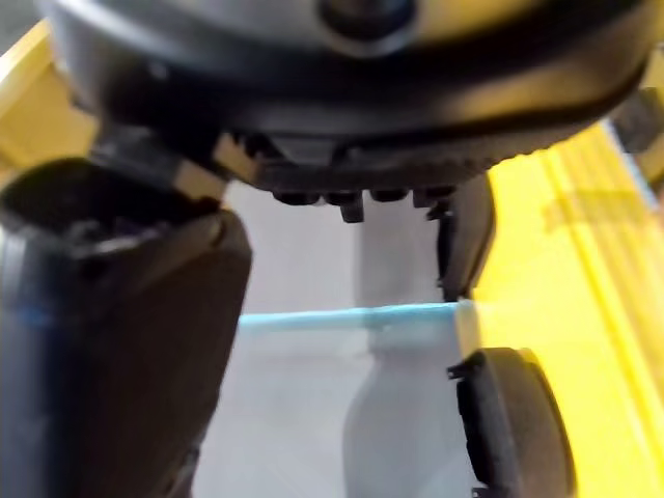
Does the surface at (210,383) or the surface at (631,271) sit farther from the camera? Answer: I think the surface at (631,271).
The surface at (516,460) — depth? No need to be exact. Answer: Maybe 0.19m.
Let me check the distance from the surface at (544,467) to the surface at (631,271). No need to be exact. Answer: roughly 0.13m
From where the camera stands, is the surface at (166,444) or the surface at (588,450) closer? Answer: Looks like the surface at (166,444).
Can you tell how far the surface at (431,184) is from the camera? No need to be exact. Answer: Approximately 0.06m.
Give me the depth of the surface at (544,467). No need to be exact. Answer: 0.19m.
